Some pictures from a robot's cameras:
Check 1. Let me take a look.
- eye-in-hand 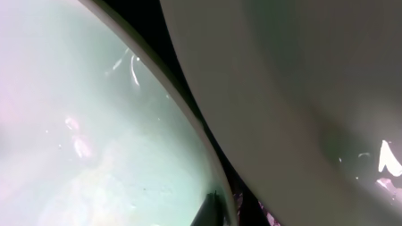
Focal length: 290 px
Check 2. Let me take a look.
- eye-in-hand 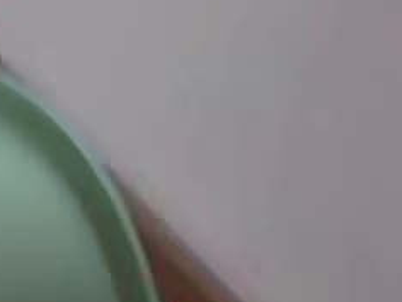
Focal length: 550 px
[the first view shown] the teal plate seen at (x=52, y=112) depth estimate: 10.0 cm
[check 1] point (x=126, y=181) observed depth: 10.7 cm
